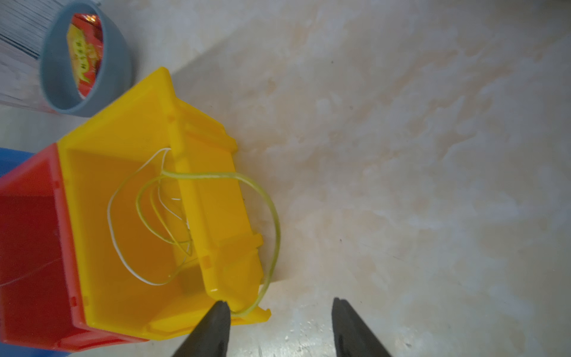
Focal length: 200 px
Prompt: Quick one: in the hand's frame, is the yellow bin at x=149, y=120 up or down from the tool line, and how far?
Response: 6.2 centimeters up

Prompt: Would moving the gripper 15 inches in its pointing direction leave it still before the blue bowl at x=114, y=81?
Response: No

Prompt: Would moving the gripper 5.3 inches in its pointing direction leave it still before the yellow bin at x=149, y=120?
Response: No

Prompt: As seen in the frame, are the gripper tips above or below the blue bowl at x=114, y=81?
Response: Below

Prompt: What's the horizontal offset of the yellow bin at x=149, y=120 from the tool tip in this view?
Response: 10.8 centimeters to the left

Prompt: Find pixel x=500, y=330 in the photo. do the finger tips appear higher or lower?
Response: Higher

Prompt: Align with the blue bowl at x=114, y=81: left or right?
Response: Left

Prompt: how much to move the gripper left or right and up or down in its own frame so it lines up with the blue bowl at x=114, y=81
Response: 18.4 centimeters to the left; 9.0 centimeters up

